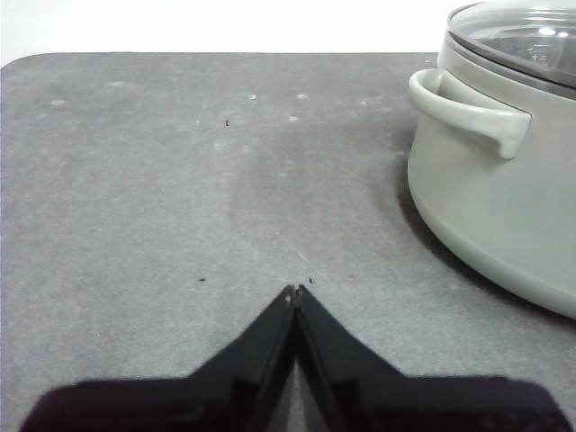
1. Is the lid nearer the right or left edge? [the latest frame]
right
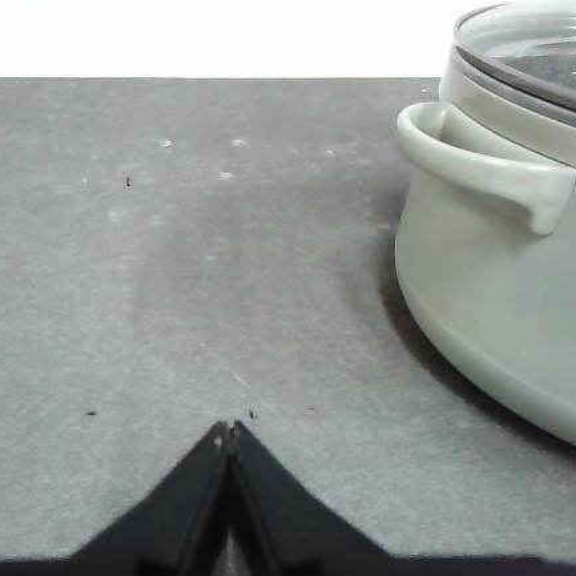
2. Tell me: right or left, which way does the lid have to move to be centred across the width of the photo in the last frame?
left
